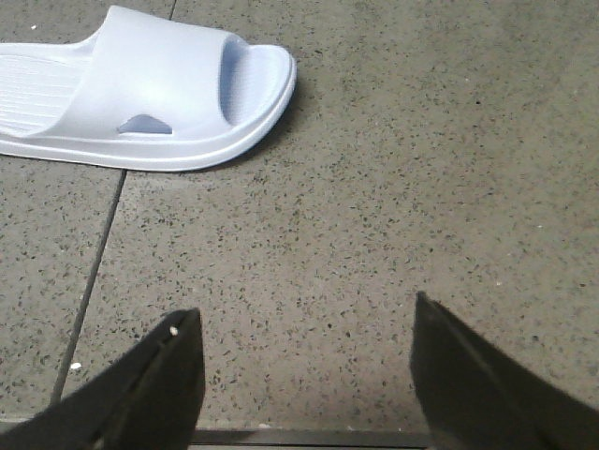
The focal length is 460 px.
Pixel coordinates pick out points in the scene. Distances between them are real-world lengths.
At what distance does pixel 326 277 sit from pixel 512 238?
0.362 feet

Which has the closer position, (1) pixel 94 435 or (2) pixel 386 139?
(1) pixel 94 435

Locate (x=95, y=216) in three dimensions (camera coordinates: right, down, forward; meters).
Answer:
(-0.119, 0.001, 0.274)

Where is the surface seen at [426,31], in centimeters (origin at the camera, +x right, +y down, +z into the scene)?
(10.5, -14.8, 37.6)

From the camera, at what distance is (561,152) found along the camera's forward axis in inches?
11.92

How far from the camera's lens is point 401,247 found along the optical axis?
26.2cm

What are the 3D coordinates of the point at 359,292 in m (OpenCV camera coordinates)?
(0.034, 0.042, 0.247)

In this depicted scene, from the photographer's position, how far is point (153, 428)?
0.275 feet

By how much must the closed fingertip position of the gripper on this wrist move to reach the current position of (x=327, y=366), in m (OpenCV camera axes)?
(0.012, 0.042, 0.109)

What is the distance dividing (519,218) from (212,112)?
192mm

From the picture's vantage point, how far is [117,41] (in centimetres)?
27.5

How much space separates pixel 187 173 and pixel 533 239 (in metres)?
0.21

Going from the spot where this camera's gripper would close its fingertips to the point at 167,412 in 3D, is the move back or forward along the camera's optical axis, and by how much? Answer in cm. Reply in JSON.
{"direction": "back", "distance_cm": 2.6}

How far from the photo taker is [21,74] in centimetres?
30.9

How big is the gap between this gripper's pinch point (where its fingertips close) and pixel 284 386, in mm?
115

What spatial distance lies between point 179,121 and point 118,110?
0.112 feet

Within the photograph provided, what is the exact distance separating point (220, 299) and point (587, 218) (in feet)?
0.71

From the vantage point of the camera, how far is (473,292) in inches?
9.73

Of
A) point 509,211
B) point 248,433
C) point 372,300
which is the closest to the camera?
point 248,433

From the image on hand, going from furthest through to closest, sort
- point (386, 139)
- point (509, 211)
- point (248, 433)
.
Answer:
point (386, 139), point (509, 211), point (248, 433)

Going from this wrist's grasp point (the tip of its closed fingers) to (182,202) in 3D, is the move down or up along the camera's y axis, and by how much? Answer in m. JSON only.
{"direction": "up", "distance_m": 0.039}

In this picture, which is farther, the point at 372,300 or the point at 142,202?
the point at 142,202

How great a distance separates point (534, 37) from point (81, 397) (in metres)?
0.41

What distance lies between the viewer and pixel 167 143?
277mm

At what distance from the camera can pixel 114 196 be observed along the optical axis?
28.2 centimetres

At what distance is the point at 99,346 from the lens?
230 mm
